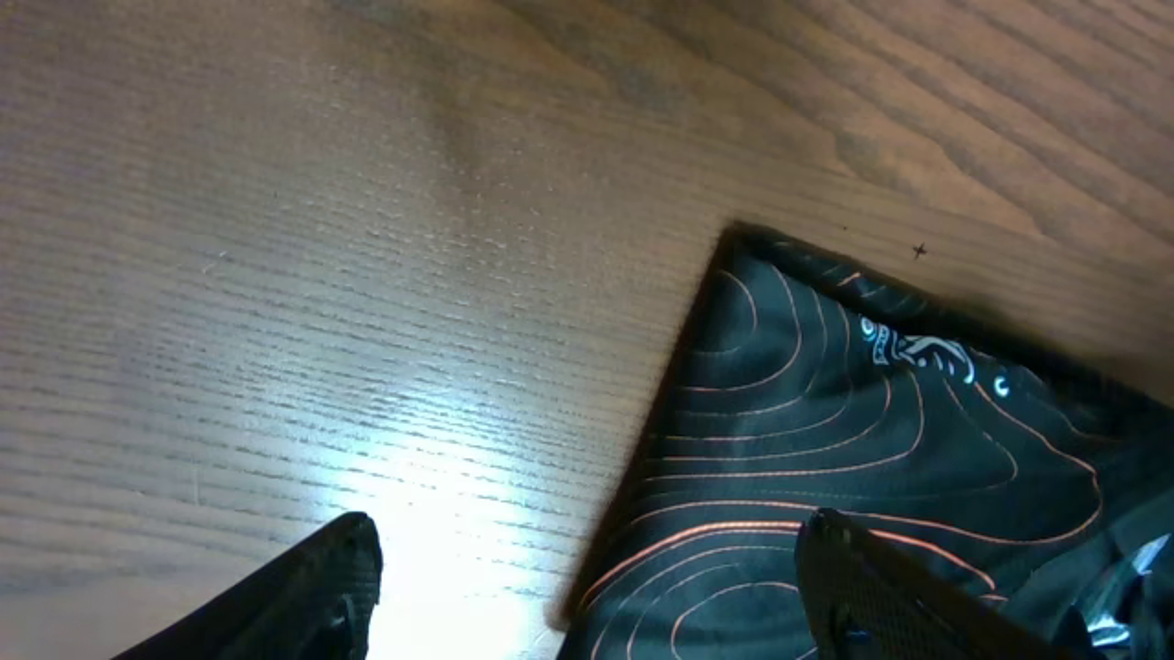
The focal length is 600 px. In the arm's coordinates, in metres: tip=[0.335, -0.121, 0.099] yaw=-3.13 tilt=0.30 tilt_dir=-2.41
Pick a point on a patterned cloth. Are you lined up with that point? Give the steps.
Patterned cloth: at (850, 402)
Where the gripper would land: (514, 349)
Error right in the picture ≈ 0.128 m
Error up in the picture ≈ -0.026 m
Picture right, in the arm's axes = (cos(yaw), sin(yaw)) = (cos(-3.13), sin(-3.13)) = (-1.000, -0.012)
Picture up, in the arm's axes = (-sin(yaw), cos(yaw)) = (0.012, -1.000)
Move = error right · picture right + error up · picture up = 0.128 · (-1.000, -0.012) + (-0.026) · (0.012, -1.000) = (-0.128, 0.024) m
Target = tip + move = (0.335, -0.121) + (-0.128, 0.024) = (0.207, -0.097) m
Distance to move = √((-0.128)² + 0.024²) = 0.130 m
Lined up (within 0.02 m)? 0.130 ≥ 0.02, so no
